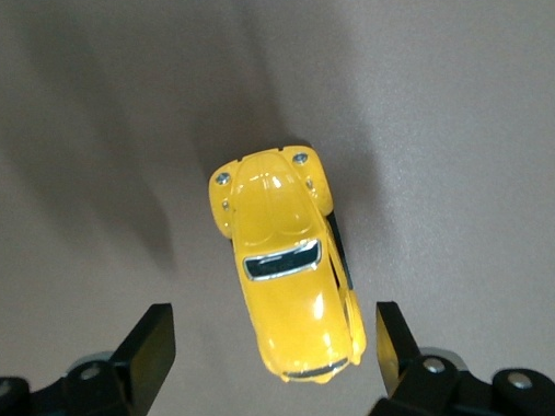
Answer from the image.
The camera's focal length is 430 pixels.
Input: In the end effector's frame, what displacement reaches the yellow beetle car @ x=270, y=197, in inches?
Output: 0.0 inches left, 2.0 inches up, 0.6 inches back
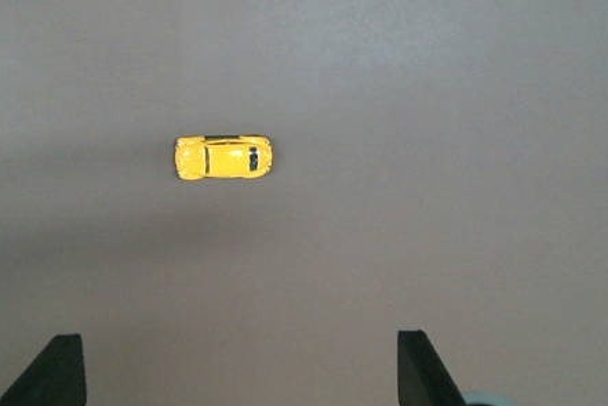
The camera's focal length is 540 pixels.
Input: In the end effector's frame, what displacement reaches the yellow beetle car @ x=233, y=156, in inches?
Output: 1.2 inches left, 0.1 inches up, 15.6 inches forward
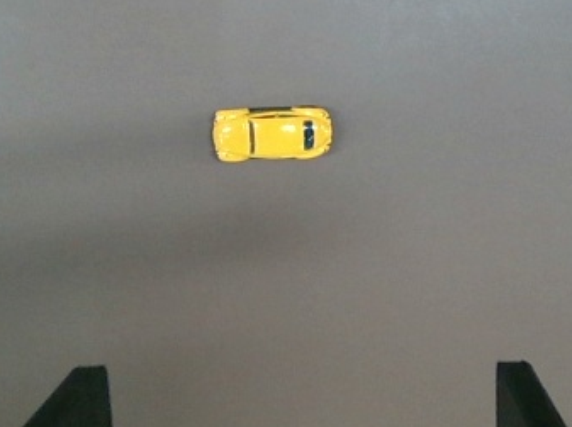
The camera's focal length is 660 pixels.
Input: In the end effector's frame, what displacement reaches the yellow beetle car @ x=274, y=133, in inches?
Output: 1.9 inches left, 0.6 inches up, 15.8 inches forward
